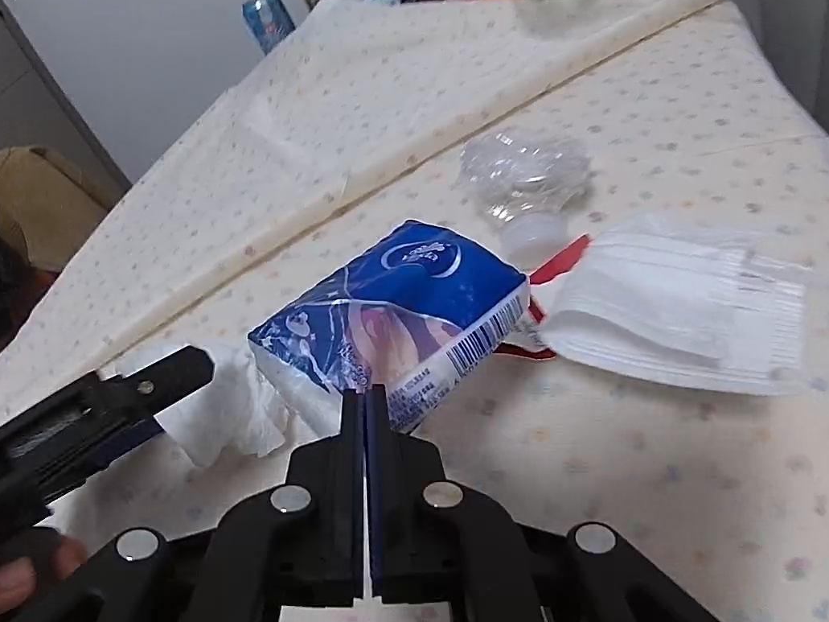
Can you estimate how long the blue tissue pack is? -> Approximately 79 mm.
I need the actual distance from the blue can @ (265, 13) to the blue tissue pack @ (417, 311), not the on-screen one. -> I'd say 692 mm.
